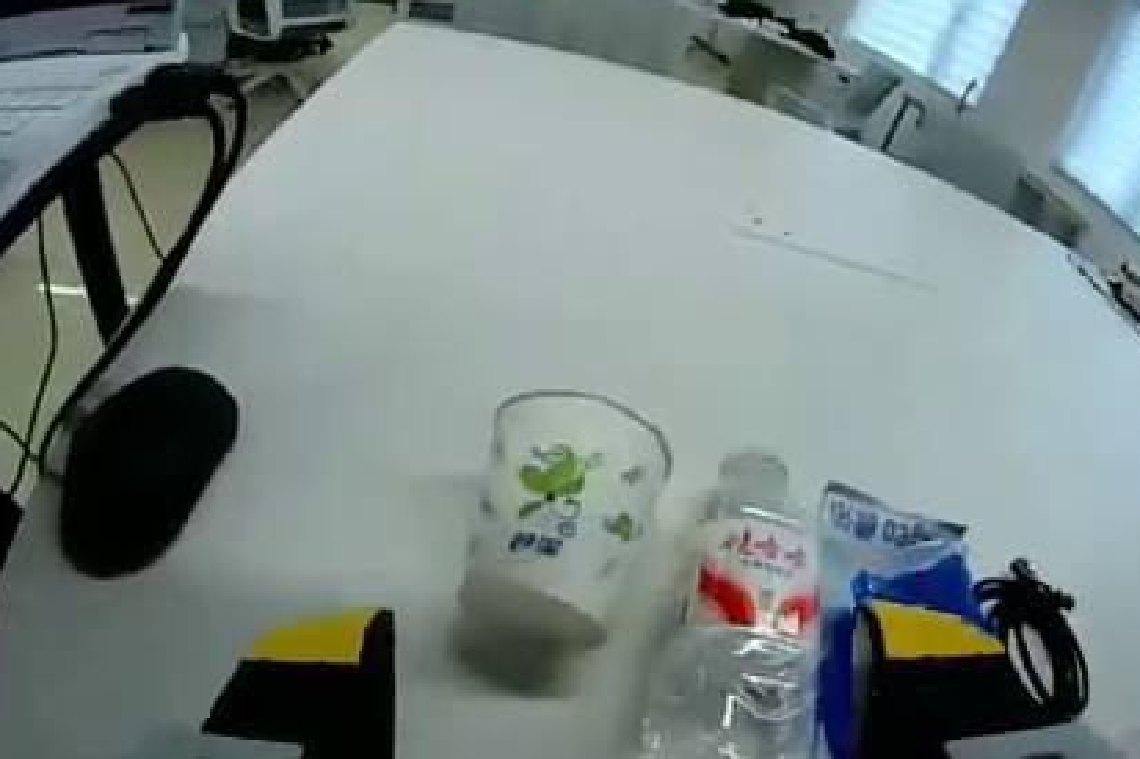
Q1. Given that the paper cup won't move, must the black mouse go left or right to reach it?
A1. right

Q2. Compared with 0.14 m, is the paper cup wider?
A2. no

